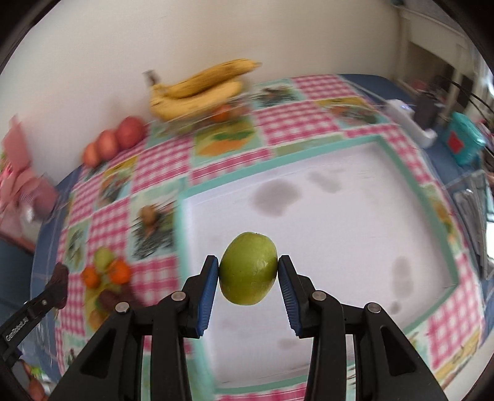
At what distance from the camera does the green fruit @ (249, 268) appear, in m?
0.103 m

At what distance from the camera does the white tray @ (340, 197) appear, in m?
0.203 m

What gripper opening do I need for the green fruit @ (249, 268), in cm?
3.5 cm

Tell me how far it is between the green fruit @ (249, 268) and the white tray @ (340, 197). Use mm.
155 mm

